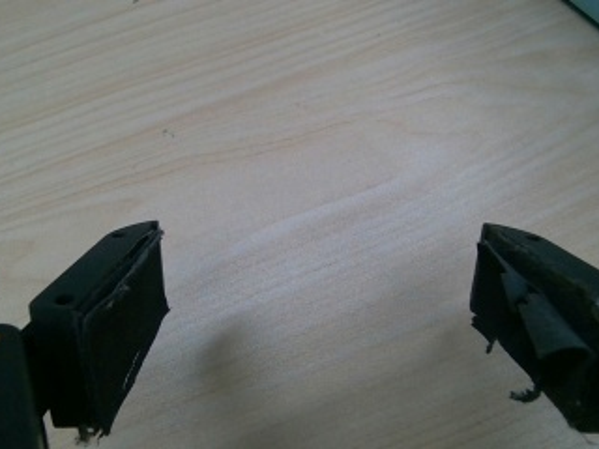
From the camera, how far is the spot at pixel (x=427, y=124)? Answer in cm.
14.3 cm.
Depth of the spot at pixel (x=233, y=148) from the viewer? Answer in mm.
146 mm.
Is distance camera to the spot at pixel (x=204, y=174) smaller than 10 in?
Yes.
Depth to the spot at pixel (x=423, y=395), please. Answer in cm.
10.3 cm.
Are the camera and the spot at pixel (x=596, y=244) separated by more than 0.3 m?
No.
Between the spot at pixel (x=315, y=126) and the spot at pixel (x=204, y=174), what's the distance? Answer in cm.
4.3 cm.
